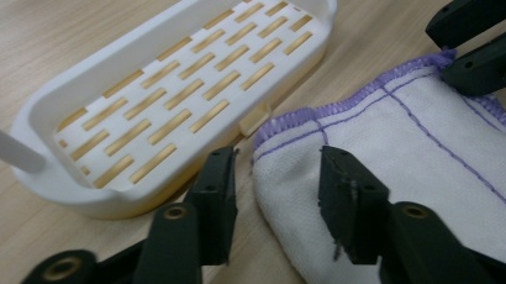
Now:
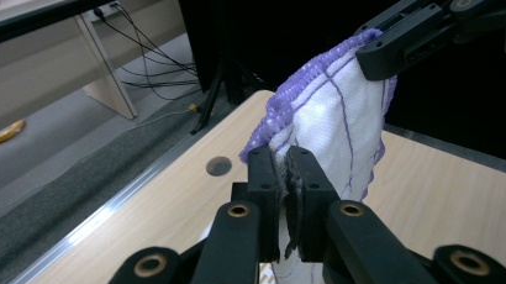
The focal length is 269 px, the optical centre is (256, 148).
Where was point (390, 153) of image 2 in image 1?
out of view
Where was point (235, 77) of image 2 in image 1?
out of view
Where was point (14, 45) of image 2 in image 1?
out of view
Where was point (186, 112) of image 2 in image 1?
out of view
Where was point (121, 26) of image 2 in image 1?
out of view
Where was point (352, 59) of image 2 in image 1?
moved
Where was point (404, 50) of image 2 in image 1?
moved
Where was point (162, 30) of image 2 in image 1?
out of view
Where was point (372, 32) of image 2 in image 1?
moved
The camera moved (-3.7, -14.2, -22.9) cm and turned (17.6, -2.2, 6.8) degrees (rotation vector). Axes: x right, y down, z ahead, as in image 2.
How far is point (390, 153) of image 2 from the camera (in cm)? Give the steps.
Same point in image 1: out of view, so can't triangulate
Depth by eye ≈ 49.0 cm
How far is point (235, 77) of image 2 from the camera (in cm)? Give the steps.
Same point in image 1: out of view, so can't triangulate
Depth by eye ≈ 151.4 cm
